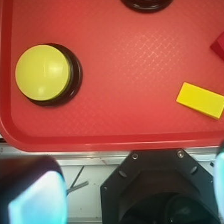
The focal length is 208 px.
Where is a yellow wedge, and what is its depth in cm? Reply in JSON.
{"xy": [201, 99], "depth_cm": 27.6}
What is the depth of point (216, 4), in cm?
29.8
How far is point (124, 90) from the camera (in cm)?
29.2
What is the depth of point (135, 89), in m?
0.293
